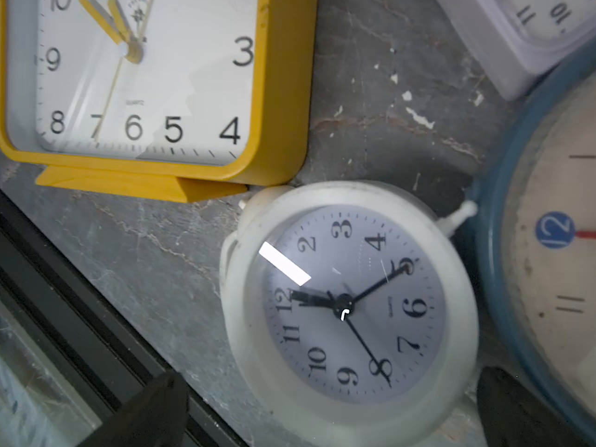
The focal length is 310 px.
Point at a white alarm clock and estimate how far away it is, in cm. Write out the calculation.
Pixel: (349, 298)
Endpoints: (225, 319), (476, 316)
Apparent size = sqrt((476 - 225)**2 + (319 - 316)**2) = 251 px
Real size ~ 8.5 cm
Distance = focal length * real size / apparent size = 310 * 8.5 / 251 = 10.5 cm
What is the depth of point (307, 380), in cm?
11.8
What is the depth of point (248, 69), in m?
0.121
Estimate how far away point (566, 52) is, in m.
0.093
